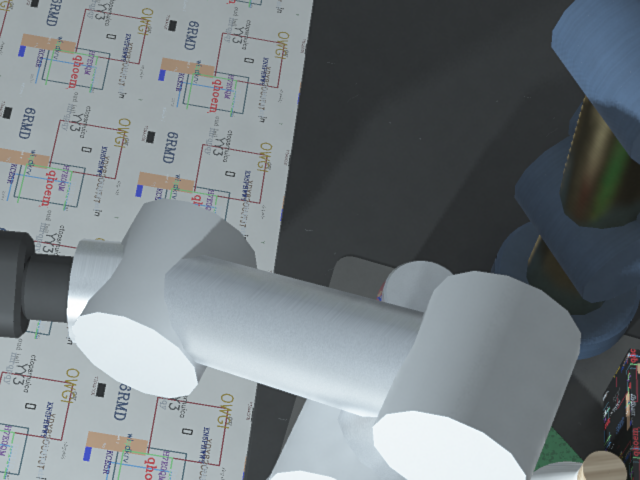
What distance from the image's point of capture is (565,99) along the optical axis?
1817mm

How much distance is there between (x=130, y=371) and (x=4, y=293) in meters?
0.115

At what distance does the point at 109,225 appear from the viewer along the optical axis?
2518 millimetres

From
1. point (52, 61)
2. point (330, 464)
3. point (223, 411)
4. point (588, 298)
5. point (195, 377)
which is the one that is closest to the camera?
point (330, 464)

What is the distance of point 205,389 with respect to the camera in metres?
2.408

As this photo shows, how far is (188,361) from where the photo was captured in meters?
1.428

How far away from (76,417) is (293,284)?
3.455ft

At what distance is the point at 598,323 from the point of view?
164.5 cm

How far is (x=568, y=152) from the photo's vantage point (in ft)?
5.091

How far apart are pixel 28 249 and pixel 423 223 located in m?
0.401

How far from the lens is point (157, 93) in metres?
2.642

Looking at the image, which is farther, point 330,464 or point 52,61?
point 52,61

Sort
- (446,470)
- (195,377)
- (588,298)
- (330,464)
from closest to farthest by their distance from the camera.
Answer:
1. (446,470)
2. (330,464)
3. (195,377)
4. (588,298)

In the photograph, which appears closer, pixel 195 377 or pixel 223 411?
pixel 195 377

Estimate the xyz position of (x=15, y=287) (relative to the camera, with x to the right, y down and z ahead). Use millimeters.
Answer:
(-236, 37, 1467)

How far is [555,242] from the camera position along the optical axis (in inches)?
61.31

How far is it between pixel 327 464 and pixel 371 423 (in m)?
0.048

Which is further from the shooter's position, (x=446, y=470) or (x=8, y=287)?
(x=8, y=287)

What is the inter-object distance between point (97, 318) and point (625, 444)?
0.449m

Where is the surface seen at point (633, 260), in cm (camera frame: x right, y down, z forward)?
(25.6, 1.7, 154.6)

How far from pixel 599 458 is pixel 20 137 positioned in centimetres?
146.7

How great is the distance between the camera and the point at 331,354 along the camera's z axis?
1.297 m

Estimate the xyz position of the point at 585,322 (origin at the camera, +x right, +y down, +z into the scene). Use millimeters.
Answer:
(231, 72, 1644)
